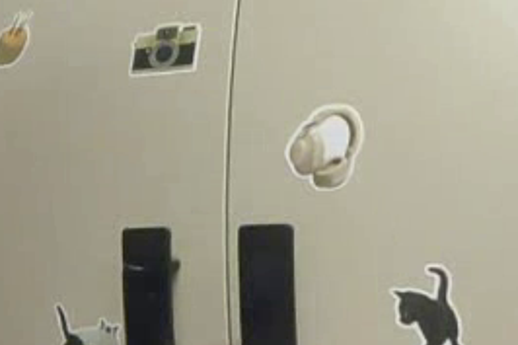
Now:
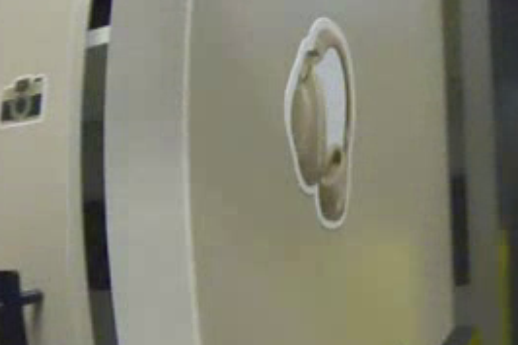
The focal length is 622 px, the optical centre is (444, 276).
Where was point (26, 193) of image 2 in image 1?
[167, 148]
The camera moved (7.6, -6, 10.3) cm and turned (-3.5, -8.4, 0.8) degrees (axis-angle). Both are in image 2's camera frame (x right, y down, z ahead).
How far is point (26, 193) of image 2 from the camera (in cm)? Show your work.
Match in image 1: (167, 148)
Lens distortion: too large to triangulate
Estimated depth ≈ 25.1 cm
